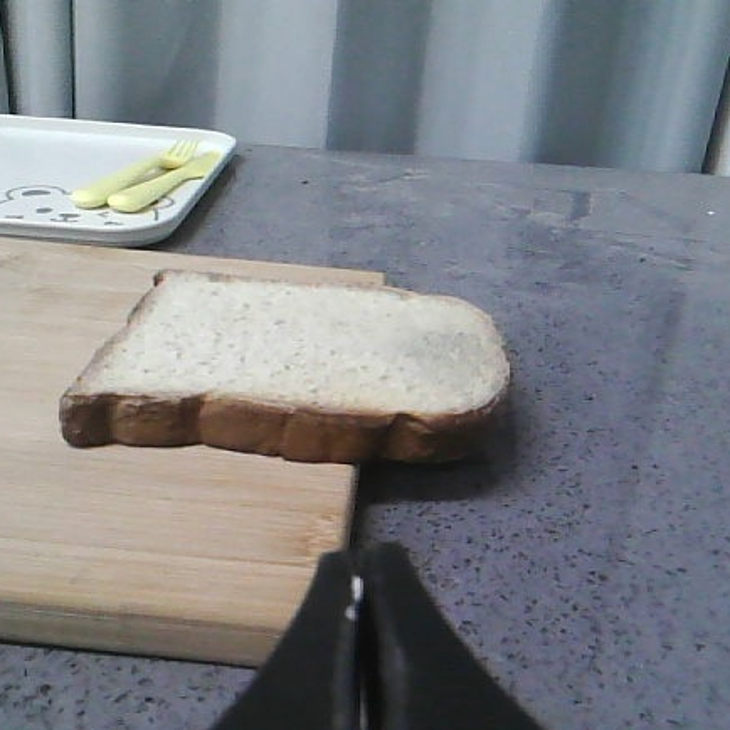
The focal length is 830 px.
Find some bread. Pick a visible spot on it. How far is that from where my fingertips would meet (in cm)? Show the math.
Where the fingertips would meet: at (376, 611), depth ≈ 11.7 cm
Bread: at (301, 364), depth ≈ 27.5 cm
Ahead = object depth - fingertip depth = 27.5 - 11.7 = 15.8 cm
Right of the fingertips ≈ -2.1 cm
Down from the fingertips ≈ -3.9 cm
Straight-line distance = √(ahead² + right² + down²) = √(15.8² + (-2.1)² + (-3.9)²) = 16.4 cm
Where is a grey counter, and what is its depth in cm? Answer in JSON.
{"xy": [663, 423], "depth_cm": 31.8}
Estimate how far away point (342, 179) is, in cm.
62.0
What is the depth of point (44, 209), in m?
0.500
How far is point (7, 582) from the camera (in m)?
0.198
